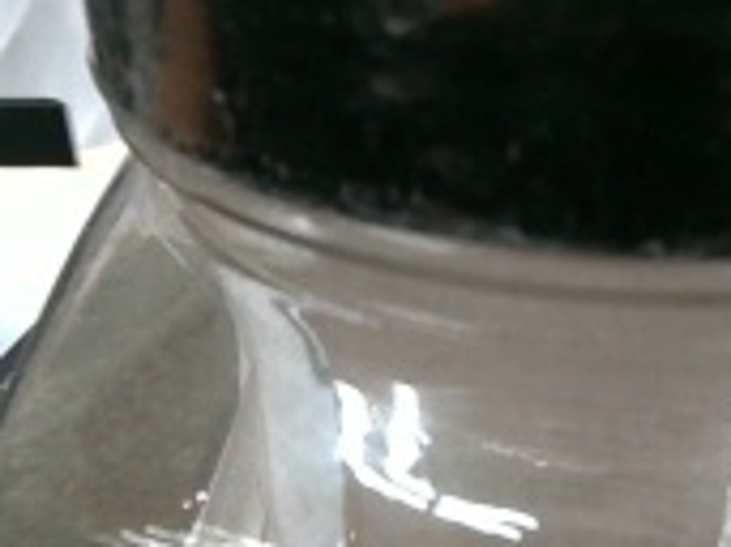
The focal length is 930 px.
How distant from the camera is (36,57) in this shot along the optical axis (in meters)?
1.686

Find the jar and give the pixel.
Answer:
[626,438]

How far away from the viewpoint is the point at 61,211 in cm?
49.7

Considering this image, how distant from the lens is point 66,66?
1.717 metres

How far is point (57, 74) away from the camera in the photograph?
5.624ft

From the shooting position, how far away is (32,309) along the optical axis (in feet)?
1.370
